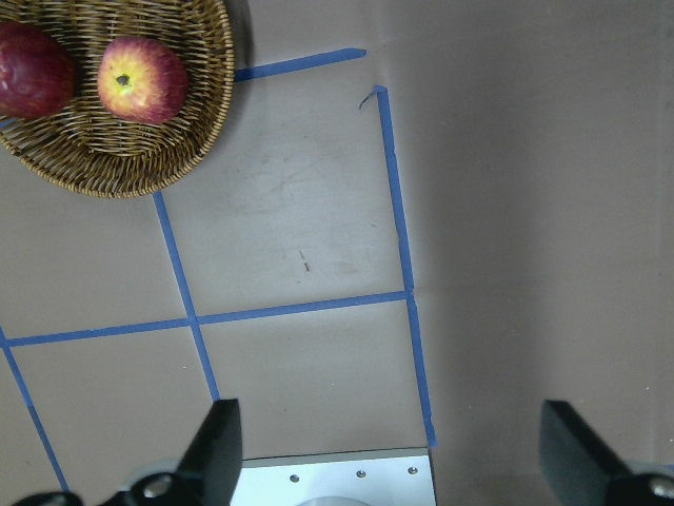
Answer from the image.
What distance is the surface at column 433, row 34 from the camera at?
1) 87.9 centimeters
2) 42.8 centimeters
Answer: 2)
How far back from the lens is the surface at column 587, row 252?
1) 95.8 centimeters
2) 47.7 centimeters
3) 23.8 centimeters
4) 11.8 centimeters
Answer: 2)
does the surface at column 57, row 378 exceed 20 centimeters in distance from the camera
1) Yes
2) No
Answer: 1)
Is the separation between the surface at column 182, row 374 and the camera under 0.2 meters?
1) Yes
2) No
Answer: 2)
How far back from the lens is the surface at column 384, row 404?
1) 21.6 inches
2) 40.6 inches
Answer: 1)
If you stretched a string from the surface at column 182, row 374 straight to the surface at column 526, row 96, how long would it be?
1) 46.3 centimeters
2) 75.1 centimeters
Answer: 1)
